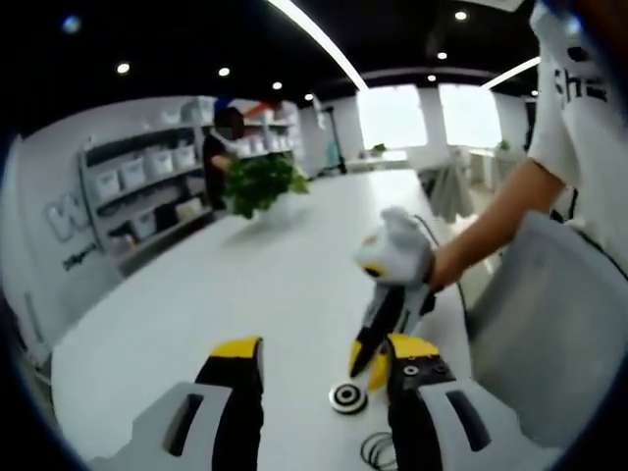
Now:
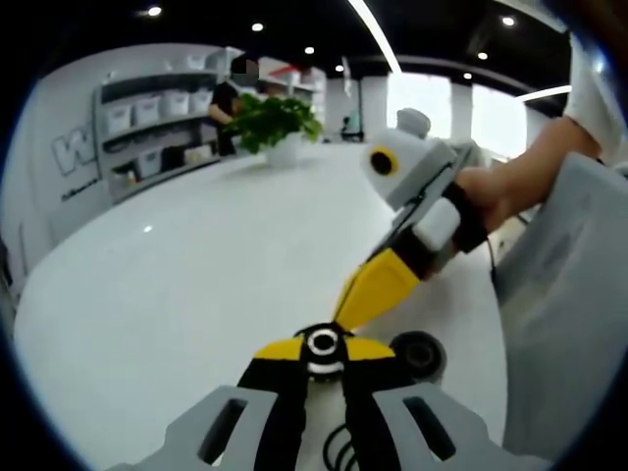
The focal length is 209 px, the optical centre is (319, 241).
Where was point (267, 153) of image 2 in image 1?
[260, 215]
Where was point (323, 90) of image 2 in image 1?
[297, 123]
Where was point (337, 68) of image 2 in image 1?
[306, 97]
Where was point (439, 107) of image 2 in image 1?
[410, 115]
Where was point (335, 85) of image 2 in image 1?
[307, 115]
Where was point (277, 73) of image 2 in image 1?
[250, 113]
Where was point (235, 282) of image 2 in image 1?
[279, 362]
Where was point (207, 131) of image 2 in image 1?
[194, 184]
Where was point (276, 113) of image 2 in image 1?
[264, 180]
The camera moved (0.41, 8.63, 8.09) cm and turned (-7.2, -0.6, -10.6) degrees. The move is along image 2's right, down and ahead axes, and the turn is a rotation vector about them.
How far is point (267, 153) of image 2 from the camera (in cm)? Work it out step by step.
In image 1: (260, 215)
Lens distortion: too large to triangulate
Depth ≈ 72.6 cm
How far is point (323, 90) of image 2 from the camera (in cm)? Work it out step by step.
In image 1: (297, 123)
Lens distortion: too large to triangulate
Depth ≈ 371.4 cm
